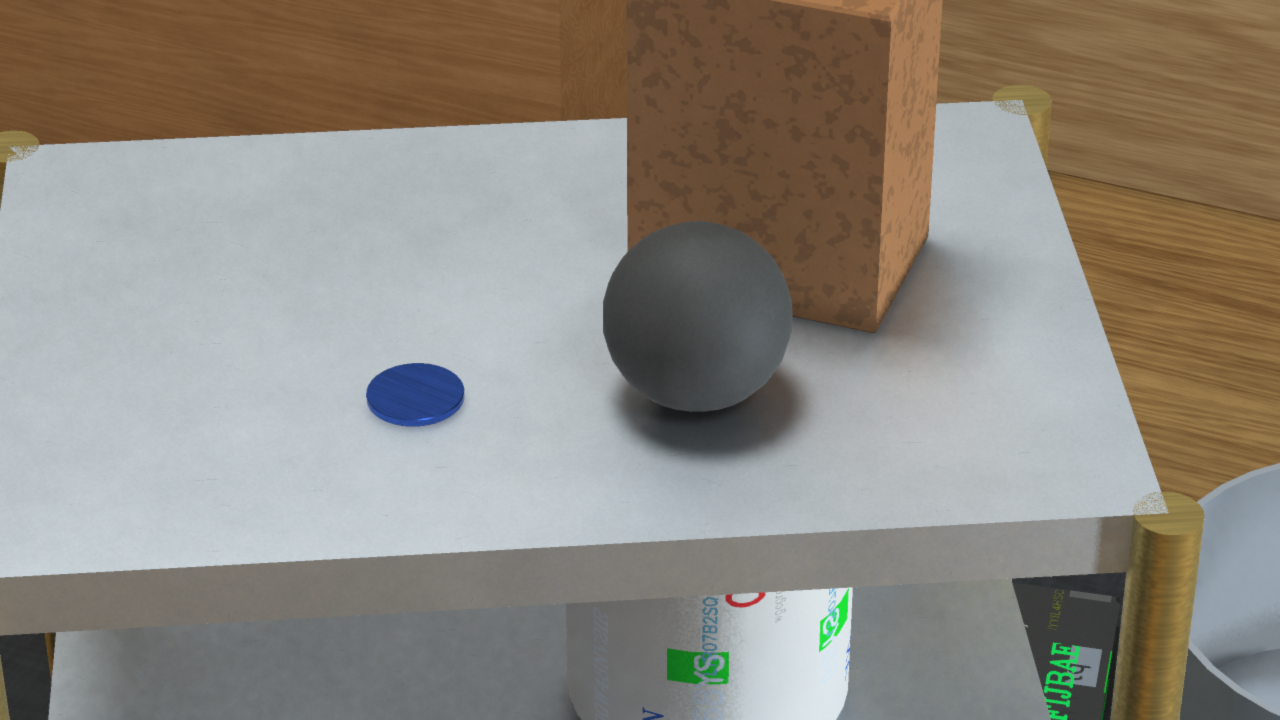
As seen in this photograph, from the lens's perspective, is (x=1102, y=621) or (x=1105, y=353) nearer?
(x=1105, y=353)

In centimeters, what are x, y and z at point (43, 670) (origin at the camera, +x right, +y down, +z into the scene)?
(-23.8, 12.4, 131.3)

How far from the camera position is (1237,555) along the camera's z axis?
127.9 cm

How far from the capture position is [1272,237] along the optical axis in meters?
2.77

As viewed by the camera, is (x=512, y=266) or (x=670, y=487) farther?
(x=512, y=266)

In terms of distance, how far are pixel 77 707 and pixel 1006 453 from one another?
0.28 meters

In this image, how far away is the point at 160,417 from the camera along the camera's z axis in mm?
744

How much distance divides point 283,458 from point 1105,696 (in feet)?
2.08

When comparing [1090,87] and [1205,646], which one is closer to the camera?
[1205,646]

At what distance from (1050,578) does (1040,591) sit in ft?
0.11

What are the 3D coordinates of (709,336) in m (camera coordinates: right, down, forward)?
(0.015, -0.005, 0.718)

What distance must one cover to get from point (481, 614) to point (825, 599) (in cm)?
11.7

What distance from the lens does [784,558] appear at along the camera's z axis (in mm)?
713

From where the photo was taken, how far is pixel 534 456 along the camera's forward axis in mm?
732

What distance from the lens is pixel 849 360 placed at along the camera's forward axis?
76.2 centimetres

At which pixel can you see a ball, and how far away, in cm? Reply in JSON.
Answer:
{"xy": [697, 316], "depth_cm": 71.7}

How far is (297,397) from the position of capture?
2.461 feet

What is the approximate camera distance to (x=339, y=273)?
79.2 centimetres
